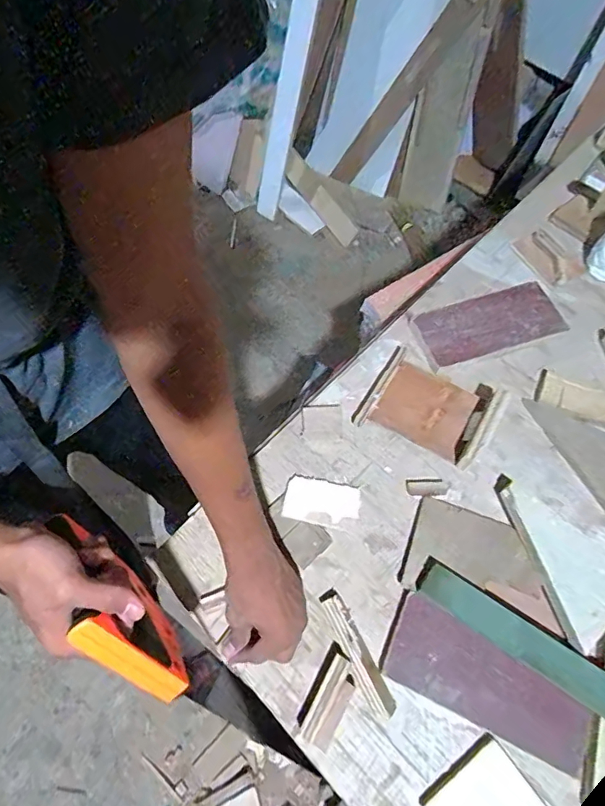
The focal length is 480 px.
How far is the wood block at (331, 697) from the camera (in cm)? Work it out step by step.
Opposite edges: (350, 663), (310, 745)
Actual size ~ 9.4 cm
Apparent size = sqrt((350 - 310)**2 + (745 - 663)**2) = 91 px
Distance = focal length * actual size / apparent size = 480 * 9.4 / 91 = 49.6 cm
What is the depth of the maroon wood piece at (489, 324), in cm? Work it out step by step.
Opposite edges: (423, 343), (553, 304)
Actual size ~ 19.2 cm
Apparent size = sqrt((553 - 423)**2 + (343 - 304)**2) = 136 px
Distance = focal length * actual size / apparent size = 480 * 19.2 / 136 = 67.8 cm
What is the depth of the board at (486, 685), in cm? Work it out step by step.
Opposite edges: (392, 627), (584, 758)
Actual size ~ 23.7 cm
Apparent size = sqrt((584 - 392)**2 + (758 - 627)**2) = 232 px
Distance = focal length * actual size / apparent size = 480 * 23.7 / 232 = 49.0 cm
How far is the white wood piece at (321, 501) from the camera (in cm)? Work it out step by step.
Opposite edges: (283, 494), (360, 510)
Actual size ~ 9.6 cm
Apparent size = sqrt((360 - 283)**2 + (510 - 494)**2) = 79 px
Distance = focal length * actual size / apparent size = 480 * 9.6 / 79 = 58.3 cm
